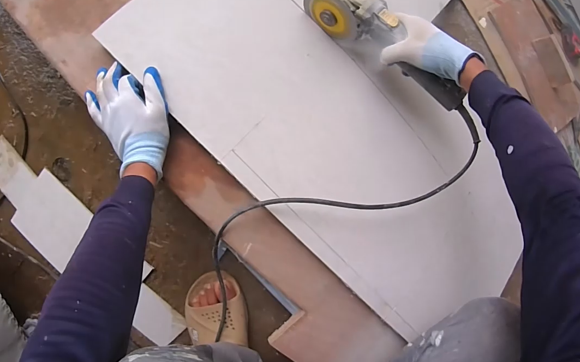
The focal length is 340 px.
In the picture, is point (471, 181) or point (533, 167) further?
point (471, 181)

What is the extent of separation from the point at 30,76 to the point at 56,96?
0.084m

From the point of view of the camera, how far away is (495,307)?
331 mm

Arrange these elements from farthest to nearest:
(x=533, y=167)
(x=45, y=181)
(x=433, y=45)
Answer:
(x=45, y=181) > (x=433, y=45) > (x=533, y=167)

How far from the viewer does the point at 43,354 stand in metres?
0.170

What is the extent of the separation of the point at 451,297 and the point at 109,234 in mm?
599

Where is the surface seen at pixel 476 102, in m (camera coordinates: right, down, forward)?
(0.241, -0.099, 0.373)

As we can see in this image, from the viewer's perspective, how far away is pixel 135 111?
1.312 ft

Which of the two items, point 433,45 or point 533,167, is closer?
point 533,167

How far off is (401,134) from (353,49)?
6.45 inches

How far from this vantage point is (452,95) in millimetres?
455

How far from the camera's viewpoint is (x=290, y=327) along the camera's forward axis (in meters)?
0.528

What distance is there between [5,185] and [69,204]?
0.564 ft

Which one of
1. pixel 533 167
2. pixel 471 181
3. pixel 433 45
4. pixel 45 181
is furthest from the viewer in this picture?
pixel 471 181

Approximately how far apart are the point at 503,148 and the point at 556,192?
0.298 feet

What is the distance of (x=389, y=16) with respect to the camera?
1.480 ft

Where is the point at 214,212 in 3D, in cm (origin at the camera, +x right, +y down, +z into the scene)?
(-11.2, 4.6, 48.8)

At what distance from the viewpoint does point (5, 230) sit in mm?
496

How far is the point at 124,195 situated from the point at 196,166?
141 mm

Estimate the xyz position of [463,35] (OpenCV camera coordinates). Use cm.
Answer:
(43.8, -35.5, 69.2)

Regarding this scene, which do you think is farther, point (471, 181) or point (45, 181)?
point (471, 181)

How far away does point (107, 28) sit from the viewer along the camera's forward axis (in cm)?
41.6

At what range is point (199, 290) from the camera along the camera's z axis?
574 mm
